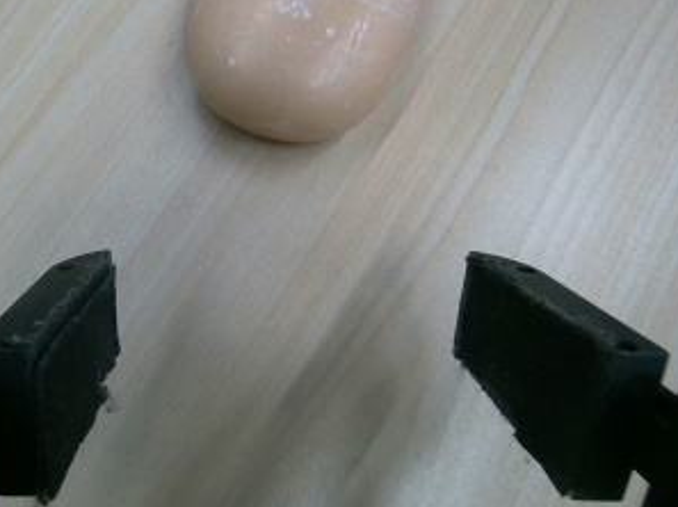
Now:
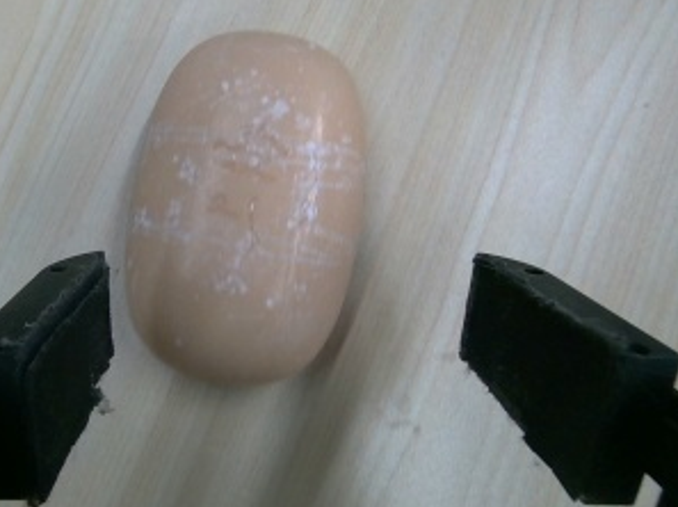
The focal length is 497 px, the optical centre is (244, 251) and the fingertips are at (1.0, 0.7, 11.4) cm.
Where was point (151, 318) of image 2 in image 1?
[209, 37]
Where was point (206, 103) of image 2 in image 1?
out of view
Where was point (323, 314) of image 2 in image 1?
[377, 62]
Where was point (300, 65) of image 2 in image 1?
out of view
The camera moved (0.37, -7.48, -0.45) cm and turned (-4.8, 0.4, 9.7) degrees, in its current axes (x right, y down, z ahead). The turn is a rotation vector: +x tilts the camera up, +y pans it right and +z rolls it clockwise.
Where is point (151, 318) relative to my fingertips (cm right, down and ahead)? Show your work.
Match in image 1: (209, 37)
Lens distortion: small
Corrected for the turn = (209, 37) rotated by (4.8, -0.4, -9.7) degrees = (163, -5)
Shift in y = -5 - 318 = -323 px
Pixels from centre = -5 - 251 = -256 px
Depth = (focal length * move down - pixels from centre * move ahead) / shift = (497 * (-7.48) - (-256) * (-0.45)) / (-323) = (-3717.56 - 115.2) / (-323) = -3832.76 / (-323) = 11.9 cm
Right of the camera = (x - centre x) * depth / focal length = (151 - 244) * 11.9 / 497 = -2.2 cm
Down from the camera = (y - centre y) * depth / focal length = (318 - 251) * 11.9 / 497 = 1.6 cm
From the fingertips = (right, down, depth) - fingertips = (-2.2, 1.6, 11.9) - (1.0, 0.7, 11.4) = (-3.2, 0.9, 0.5) cm
Between the fingers? maybe
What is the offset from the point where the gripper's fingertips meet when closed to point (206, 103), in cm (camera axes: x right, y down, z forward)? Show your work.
Match in image 1: out of view, so can't triangulate
Depth by eye ≈ 12.1 cm
Right of the camera = (x - centre x) * depth / focal length = (206 - 244) * 12.1 / 497 = -0.9 cm
Down from the camera = (y - centre y) * depth / focal length = (103 - 251) * 12.1 / 497 = -3.6 cm
From the fingertips = (right, down, depth) - fingertips = (-0.9, -3.6, 12.1) - (1.0, 0.7, 11.4) = (-1.9, -4.3, 0.7) cm
Between the fingers? no
